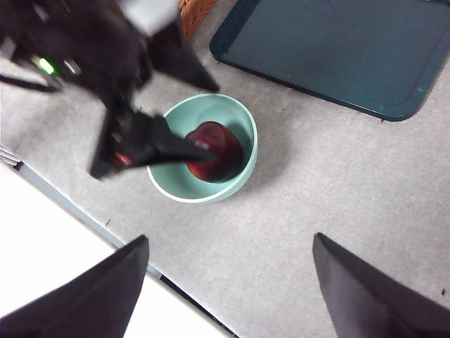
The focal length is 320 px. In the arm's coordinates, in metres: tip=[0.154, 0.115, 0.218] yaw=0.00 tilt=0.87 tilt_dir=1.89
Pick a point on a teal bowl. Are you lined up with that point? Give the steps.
Teal bowl: at (172, 179)
Spot straight below the gripper: (304, 287)
Gap right in the picture ≈ -0.119 m
Gap up in the picture ≈ 0.104 m
Picture right, in the arm's axes = (cos(yaw), sin(yaw)) = (cos(0.00), sin(0.00)) = (1.000, 0.000)
Picture up, in the arm's axes = (-sin(yaw), cos(yaw)) = (0.000, 1.000)
Move = gap right × picture right + gap up × picture up = -0.119 × (1.000, 0.000) + 0.104 × (0.000, 1.000) = (-0.119, 0.104) m
New position = tip + move = (0.154, 0.115) + (-0.119, 0.104) = (0.035, 0.219) m
Length of the move = √((-0.119)² + 0.104²) = 0.158 m
Lined up (within 0.02 m)? 0.158 ≥ 0.02, so no
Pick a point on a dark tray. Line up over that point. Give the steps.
Dark tray: at (370, 56)
Spot straight below the gripper: (304, 287)
Gap right in the picture ≈ 0.096 m
Gap up in the picture ≈ 0.236 m
Picture right, in the arm's axes = (cos(yaw), sin(yaw)) = (cos(0.00), sin(0.00)) = (1.000, 0.000)
Picture up, in the arm's axes = (-sin(yaw), cos(yaw)) = (0.000, 1.000)
Move = gap right × picture right + gap up × picture up = 0.096 × (1.000, 0.000) + 0.236 × (0.000, 1.000) = (0.096, 0.236) m
New position = tip + move = (0.154, 0.115) + (0.096, 0.236) = (0.250, 0.351) m
Length of the move = √(0.096² + 0.236²) = 0.255 m
Lined up already (within 0.02 m)? 0.255 ≥ 0.02, so no
